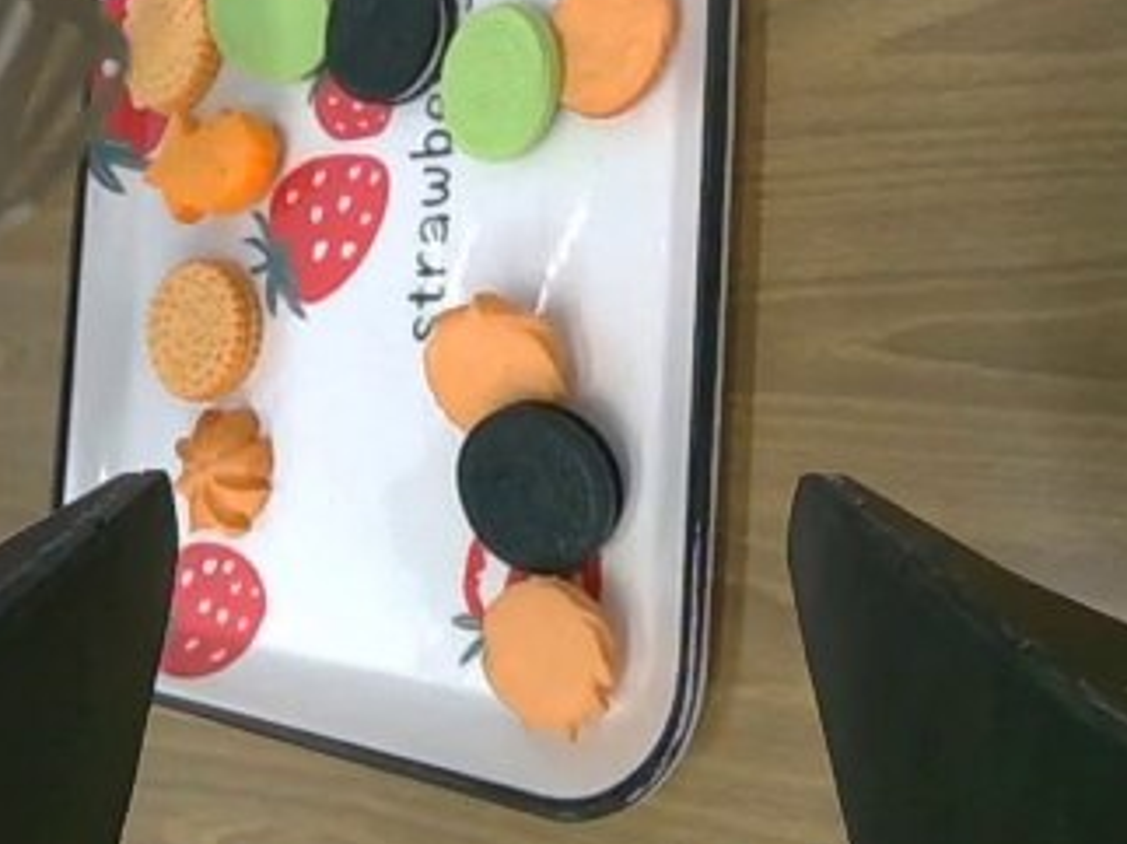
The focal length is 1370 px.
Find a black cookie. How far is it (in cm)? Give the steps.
Pixel: (540, 481)
Edges: (539, 404), (539, 572)
Apparent span = 572 - 404 = 168 px
Real span ≈ 4.4 cm
Distance from the camera = focal length * real span / apparent span = 1370 * 4.4 / 168 = 35.9 cm
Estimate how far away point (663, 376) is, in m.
0.357
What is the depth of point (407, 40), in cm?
41.3
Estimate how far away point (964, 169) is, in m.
0.319
